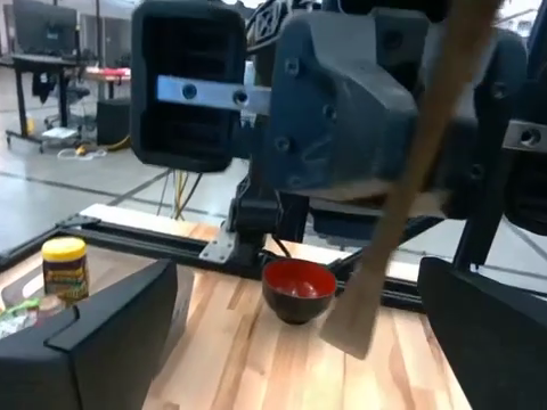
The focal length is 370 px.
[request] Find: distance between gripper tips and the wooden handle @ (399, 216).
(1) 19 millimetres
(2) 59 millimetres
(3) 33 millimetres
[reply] 3
